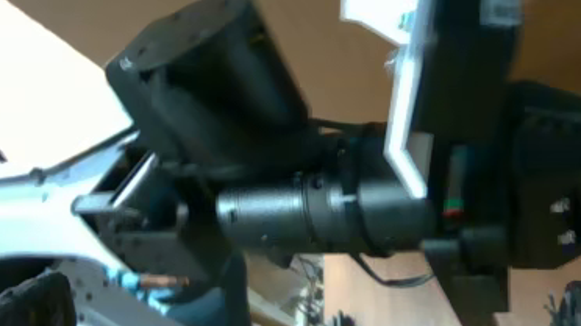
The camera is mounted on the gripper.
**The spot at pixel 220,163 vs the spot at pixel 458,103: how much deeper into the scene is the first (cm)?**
7.2

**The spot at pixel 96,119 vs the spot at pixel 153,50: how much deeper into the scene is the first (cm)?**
247.0

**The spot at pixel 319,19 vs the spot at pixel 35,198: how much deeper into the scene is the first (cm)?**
55.5

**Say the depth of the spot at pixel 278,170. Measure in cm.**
21.9

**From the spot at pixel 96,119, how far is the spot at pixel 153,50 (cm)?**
265.2

